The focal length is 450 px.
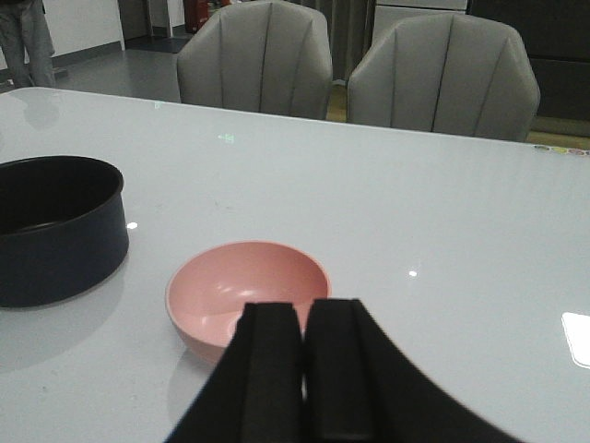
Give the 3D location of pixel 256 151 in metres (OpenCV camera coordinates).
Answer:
(-0.062, -0.103, 0.790)

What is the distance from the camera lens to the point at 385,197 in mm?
657

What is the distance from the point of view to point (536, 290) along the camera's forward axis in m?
0.48

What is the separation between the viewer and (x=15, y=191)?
515 mm

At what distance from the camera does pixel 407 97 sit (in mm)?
1283

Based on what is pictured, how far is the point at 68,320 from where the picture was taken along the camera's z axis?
42.0 cm

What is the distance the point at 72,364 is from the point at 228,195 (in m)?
0.32

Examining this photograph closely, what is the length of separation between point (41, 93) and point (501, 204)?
0.98 meters

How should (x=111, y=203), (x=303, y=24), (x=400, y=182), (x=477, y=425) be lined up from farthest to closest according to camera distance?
(x=303, y=24), (x=400, y=182), (x=111, y=203), (x=477, y=425)

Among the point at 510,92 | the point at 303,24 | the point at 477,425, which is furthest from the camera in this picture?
the point at 303,24

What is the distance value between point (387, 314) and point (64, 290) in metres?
0.31

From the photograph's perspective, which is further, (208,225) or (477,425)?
(208,225)

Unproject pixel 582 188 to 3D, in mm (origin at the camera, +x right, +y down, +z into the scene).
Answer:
(442, -34, 699)

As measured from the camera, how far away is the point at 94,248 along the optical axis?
44.6 centimetres

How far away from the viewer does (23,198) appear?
0.53m

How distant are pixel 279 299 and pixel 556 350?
253mm

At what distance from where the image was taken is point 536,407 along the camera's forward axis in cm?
35.7

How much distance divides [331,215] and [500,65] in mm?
839

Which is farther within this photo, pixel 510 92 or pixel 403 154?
pixel 510 92

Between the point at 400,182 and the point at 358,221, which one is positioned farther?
the point at 400,182

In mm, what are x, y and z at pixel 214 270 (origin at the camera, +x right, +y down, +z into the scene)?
(-73, 56, 423)

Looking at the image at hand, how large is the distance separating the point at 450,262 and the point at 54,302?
16.44 inches

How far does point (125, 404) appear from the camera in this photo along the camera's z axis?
1.134 feet
